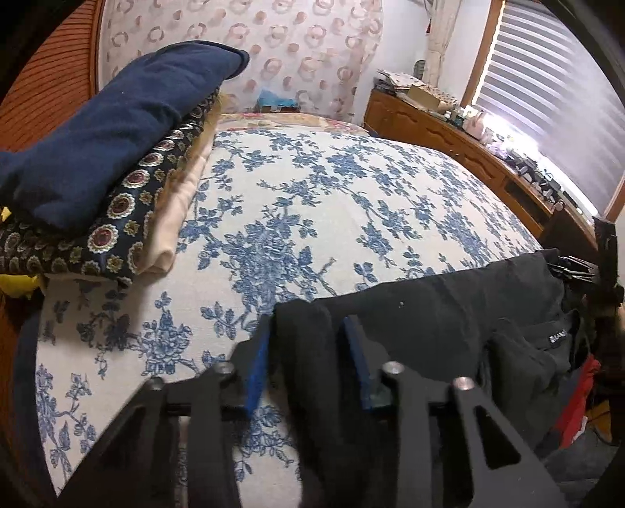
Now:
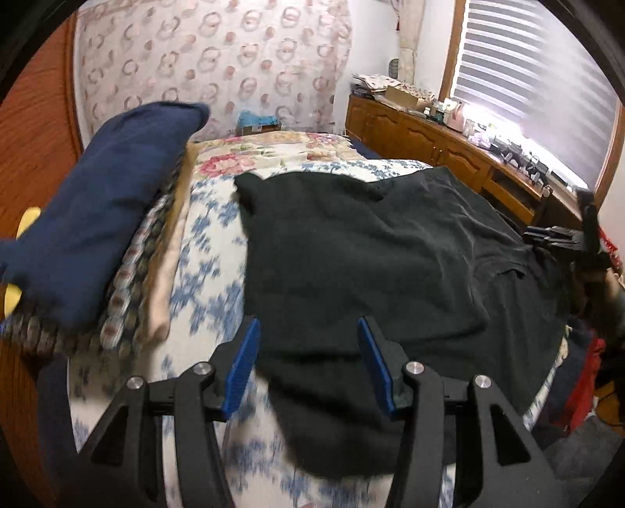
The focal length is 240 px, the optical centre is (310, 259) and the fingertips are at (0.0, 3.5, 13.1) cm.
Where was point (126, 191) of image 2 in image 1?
[158, 99]
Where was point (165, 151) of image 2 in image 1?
[203, 78]
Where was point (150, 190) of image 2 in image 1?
[182, 108]
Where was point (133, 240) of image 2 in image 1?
[154, 149]
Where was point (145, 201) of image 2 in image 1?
[176, 116]
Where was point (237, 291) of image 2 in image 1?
[260, 231]
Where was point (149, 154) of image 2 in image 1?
[187, 76]
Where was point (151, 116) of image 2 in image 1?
[192, 50]
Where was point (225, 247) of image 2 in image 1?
[249, 189]
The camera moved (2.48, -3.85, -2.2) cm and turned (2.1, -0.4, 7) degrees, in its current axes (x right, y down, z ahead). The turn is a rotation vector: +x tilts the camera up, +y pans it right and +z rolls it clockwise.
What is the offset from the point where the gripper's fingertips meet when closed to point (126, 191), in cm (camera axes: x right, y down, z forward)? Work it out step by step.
In image 1: (158, 99)
Lens distortion: too large to triangulate
Estimated depth ~ 13.6 cm
Right of the camera ~ -13.8 cm
Down from the camera ~ -5.2 cm
From the fingertips = (right, down, depth) - fingertips = (-13.8, -5.2, 13.6) - (0.0, 3.5, 13.1) = (-13.8, -8.7, 0.5) cm
Between the fingers? no
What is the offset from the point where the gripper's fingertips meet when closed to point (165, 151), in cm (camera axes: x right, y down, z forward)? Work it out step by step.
In image 1: (203, 78)
Lens distortion: too large to triangulate
Estimated depth ~ 17.6 cm
Right of the camera ~ -13.5 cm
Down from the camera ~ -10.1 cm
From the fingertips = (right, down, depth) - fingertips = (-13.5, -10.1, 17.6) - (0.0, 3.5, 13.1) = (-13.5, -13.6, 4.5) cm
Between the fingers? no
